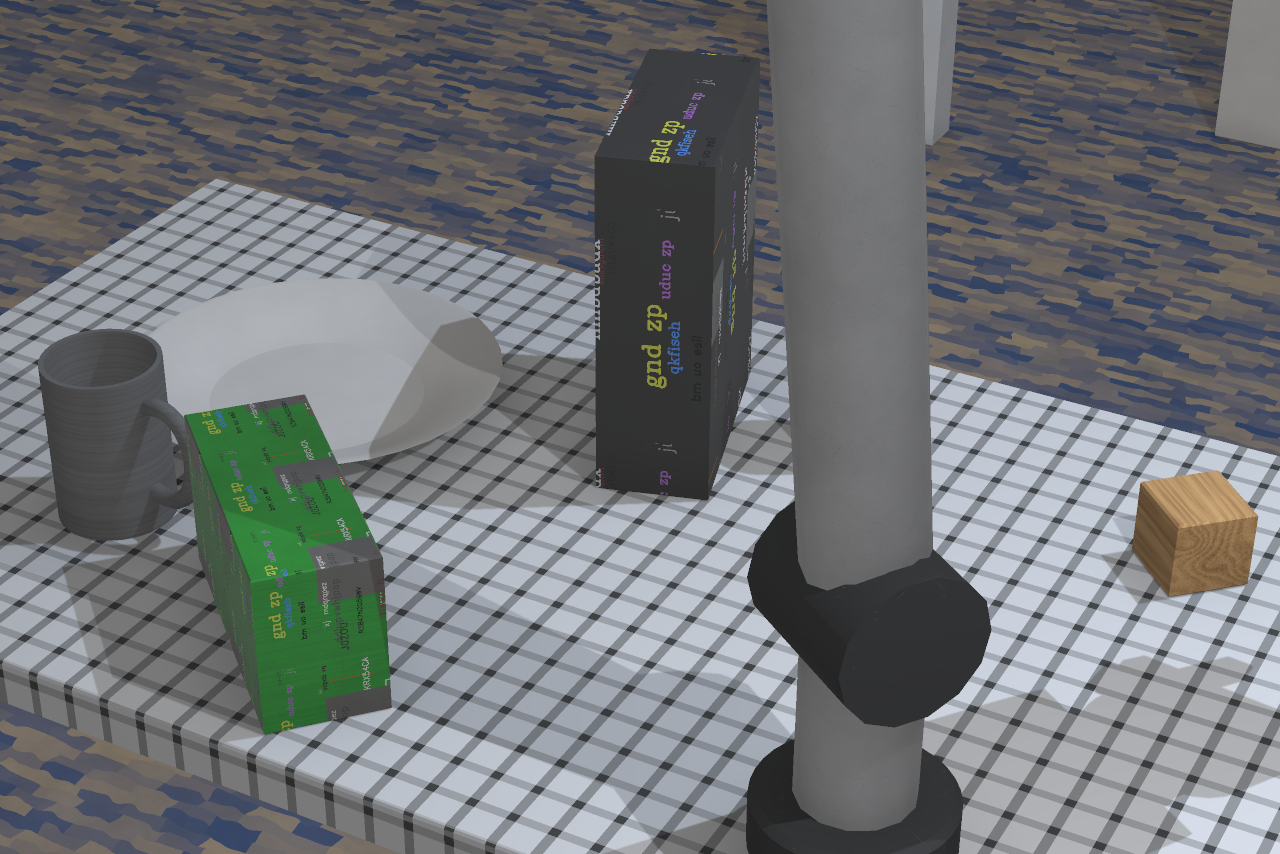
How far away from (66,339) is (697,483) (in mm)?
365

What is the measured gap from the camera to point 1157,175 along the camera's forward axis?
3406 mm

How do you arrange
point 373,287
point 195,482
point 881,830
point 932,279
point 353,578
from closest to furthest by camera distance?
point 881,830 → point 353,578 → point 195,482 → point 373,287 → point 932,279

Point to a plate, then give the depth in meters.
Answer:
[337,355], 1.578 meters

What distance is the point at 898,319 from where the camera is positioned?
3.295 feet

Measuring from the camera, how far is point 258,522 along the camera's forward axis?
1.254 m

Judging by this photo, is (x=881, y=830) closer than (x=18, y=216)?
Yes

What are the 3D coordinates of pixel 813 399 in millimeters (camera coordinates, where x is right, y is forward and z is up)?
(71, 1030, 11)

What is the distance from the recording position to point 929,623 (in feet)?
3.537

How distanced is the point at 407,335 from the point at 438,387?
6.5cm

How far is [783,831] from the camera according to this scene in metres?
1.146

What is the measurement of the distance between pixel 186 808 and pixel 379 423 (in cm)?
87.7

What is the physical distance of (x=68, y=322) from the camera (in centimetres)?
162.1

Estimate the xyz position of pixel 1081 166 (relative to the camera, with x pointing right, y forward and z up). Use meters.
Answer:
(0.603, 3.429, 0.356)

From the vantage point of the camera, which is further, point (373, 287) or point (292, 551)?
point (373, 287)

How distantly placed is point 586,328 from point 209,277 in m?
0.262

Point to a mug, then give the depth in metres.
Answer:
(112, 434), 1.372 metres

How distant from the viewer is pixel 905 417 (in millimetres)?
1032

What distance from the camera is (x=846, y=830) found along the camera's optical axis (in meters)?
1.146
